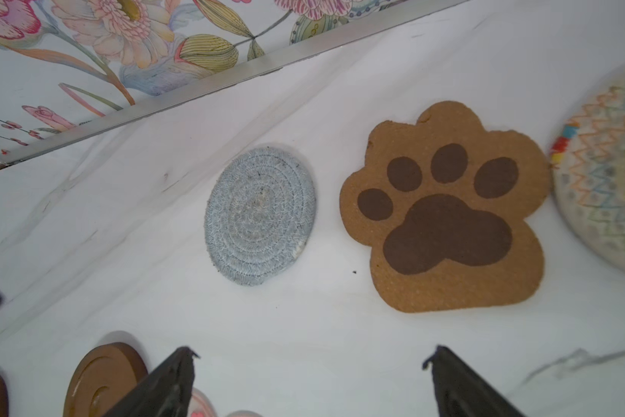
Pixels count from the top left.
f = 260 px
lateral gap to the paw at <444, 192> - right 0.085 meters
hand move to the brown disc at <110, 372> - left 0.183 meters, down 0.139 meters and forward 0.091 meters
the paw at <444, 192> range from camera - 0.157 meters
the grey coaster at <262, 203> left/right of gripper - left
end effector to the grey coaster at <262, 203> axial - 0.135 meters
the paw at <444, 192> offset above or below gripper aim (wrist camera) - up 0.029 meters
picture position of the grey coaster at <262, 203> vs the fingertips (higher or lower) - higher
